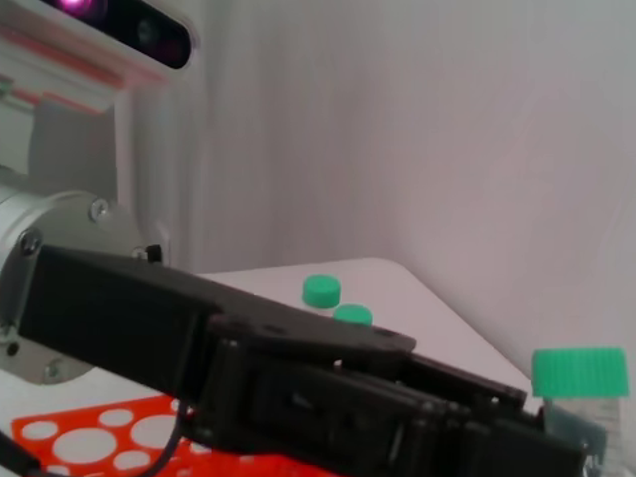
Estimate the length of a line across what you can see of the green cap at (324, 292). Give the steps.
Actual size ≈ 2.4 cm
Edges: (304, 292), (339, 292)
Size in the image = 339 − 304 = 35 px
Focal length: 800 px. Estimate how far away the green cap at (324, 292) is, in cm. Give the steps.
Depth = focal length × actual size / size in the image = 800 × 2.4 / 35 = 54.9 cm
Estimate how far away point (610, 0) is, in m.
0.55
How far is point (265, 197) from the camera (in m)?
1.08
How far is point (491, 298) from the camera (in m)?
0.70
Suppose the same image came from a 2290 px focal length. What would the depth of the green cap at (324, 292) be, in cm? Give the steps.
Depth = focal length × actual size / size in the image = 2290 × 2.4 / 35 = 157.0 cm
